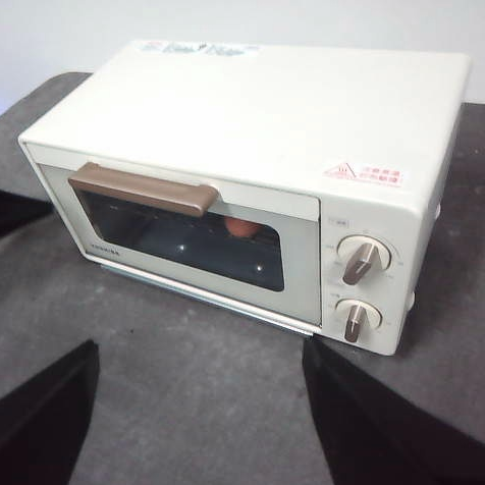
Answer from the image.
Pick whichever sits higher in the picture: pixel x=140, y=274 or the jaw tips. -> pixel x=140, y=274
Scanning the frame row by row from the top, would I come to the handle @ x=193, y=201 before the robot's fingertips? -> yes
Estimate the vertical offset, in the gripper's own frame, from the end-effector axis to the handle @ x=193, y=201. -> down: 2.4 cm
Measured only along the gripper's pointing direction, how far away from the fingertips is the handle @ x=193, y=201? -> 23.1 cm
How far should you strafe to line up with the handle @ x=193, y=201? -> left: 0.5 cm
